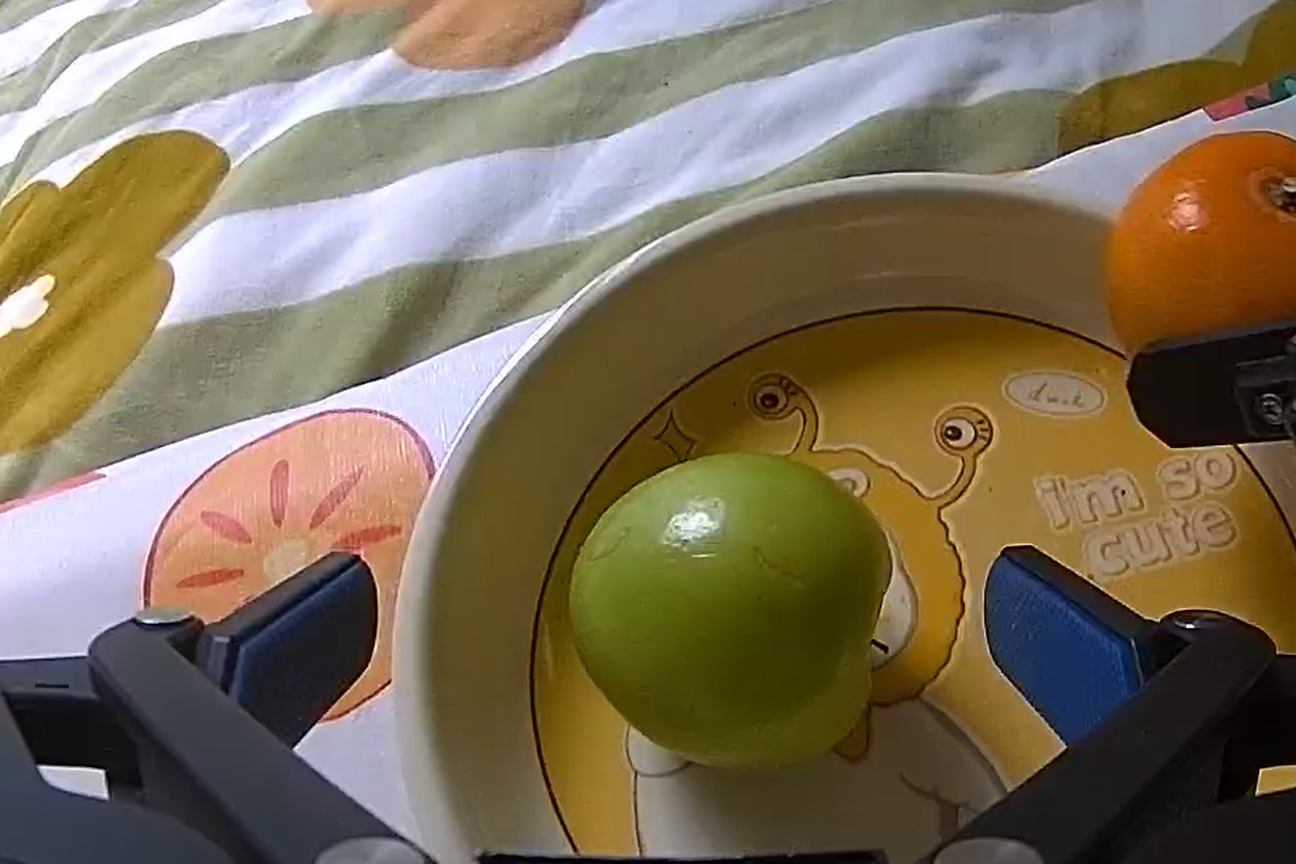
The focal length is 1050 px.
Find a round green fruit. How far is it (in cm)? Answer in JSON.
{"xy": [730, 607], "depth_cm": 15.2}
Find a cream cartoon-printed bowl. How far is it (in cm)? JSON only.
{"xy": [475, 478], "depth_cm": 20.2}
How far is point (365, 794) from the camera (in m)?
0.20
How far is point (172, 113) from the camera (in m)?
0.64
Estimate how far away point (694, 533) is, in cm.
15.8
